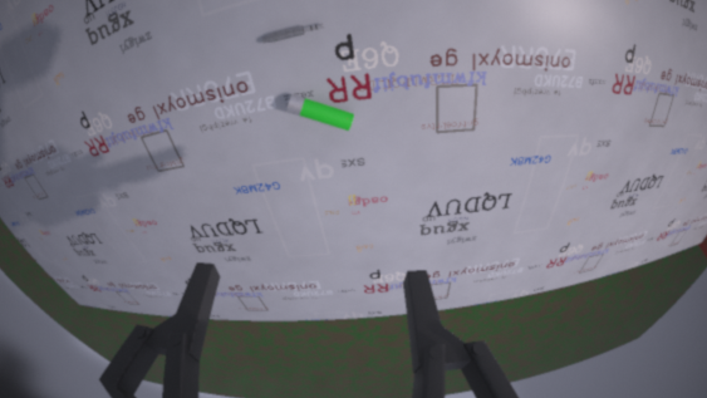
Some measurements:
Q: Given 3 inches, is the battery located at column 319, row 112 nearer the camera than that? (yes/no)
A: no
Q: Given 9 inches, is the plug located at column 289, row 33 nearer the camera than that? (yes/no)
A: yes
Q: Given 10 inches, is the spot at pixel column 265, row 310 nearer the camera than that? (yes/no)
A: no
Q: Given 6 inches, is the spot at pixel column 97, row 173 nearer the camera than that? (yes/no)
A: no
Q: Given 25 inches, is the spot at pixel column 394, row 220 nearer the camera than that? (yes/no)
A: yes
